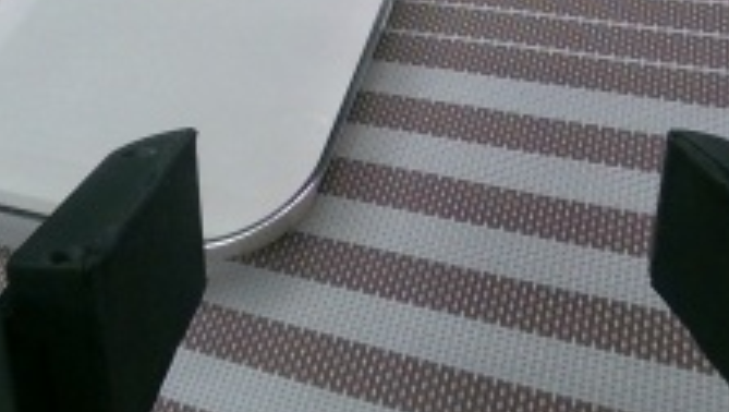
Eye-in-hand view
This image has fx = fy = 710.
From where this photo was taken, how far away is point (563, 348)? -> 15.1 cm
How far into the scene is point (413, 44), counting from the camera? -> 20.1 cm
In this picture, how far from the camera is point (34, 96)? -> 21.5 cm
